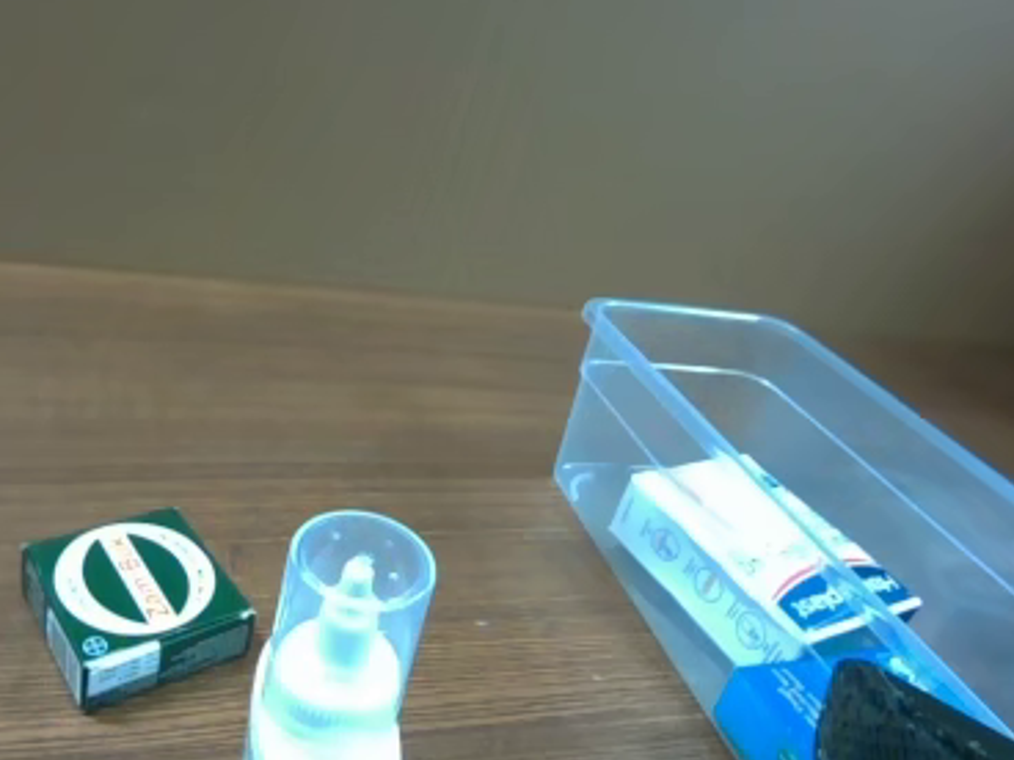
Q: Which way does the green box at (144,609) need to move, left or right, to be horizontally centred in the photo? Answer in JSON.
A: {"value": "right"}
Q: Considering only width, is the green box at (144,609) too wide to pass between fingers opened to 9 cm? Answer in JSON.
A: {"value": false}
